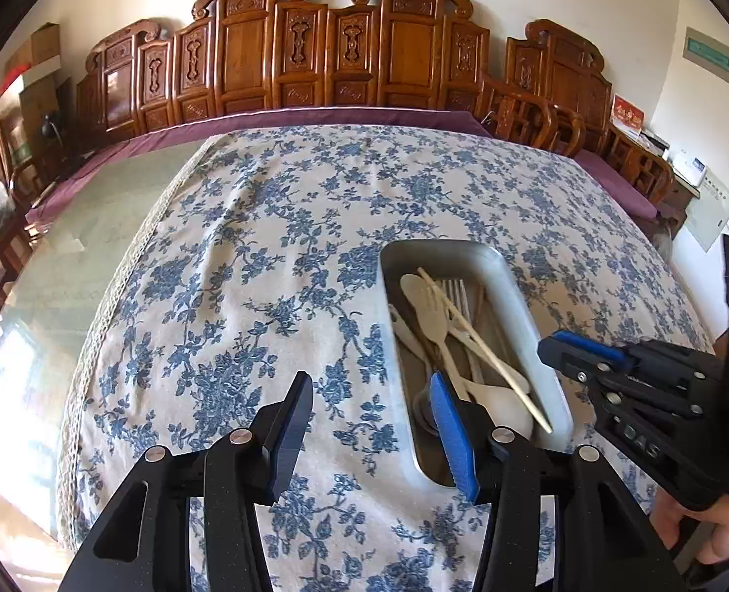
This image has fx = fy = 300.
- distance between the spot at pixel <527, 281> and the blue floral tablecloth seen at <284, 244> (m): 0.292
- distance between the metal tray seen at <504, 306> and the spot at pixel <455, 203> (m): 0.209
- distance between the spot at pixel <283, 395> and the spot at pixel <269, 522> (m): 0.104
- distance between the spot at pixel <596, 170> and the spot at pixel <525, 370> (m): 1.198
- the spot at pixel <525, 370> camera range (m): 0.230
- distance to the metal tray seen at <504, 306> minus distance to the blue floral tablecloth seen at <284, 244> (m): -0.074
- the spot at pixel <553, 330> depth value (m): 0.282
